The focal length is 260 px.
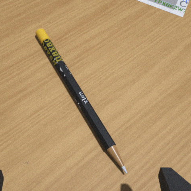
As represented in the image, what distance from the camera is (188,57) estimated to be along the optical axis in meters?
0.203

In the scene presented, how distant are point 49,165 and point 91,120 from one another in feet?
0.121

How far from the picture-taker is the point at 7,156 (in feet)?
0.494

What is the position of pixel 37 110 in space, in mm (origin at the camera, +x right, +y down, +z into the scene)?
(-38, 10, 167)

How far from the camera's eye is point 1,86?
17.3 cm

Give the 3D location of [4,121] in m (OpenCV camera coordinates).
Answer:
(-0.058, 0.017, 0.161)

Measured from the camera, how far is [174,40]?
0.210m

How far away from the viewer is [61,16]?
8.31 inches

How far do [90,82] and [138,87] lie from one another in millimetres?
34

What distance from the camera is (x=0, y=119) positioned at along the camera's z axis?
161 mm

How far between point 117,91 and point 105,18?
0.071 metres

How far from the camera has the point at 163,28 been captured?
0.708ft

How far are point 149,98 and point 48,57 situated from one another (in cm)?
7.8

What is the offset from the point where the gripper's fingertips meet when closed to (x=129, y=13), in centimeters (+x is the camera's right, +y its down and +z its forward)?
(3.5, -10.4, 10.5)

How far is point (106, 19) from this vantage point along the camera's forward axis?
21.4 cm

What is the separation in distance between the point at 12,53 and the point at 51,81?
3.8 cm

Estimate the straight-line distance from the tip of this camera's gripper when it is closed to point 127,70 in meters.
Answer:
0.097

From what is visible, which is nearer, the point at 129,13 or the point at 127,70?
the point at 127,70

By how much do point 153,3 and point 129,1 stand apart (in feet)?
0.069

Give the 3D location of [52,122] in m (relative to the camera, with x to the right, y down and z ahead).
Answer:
(-0.028, 0.017, 0.164)

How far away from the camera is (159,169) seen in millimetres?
157
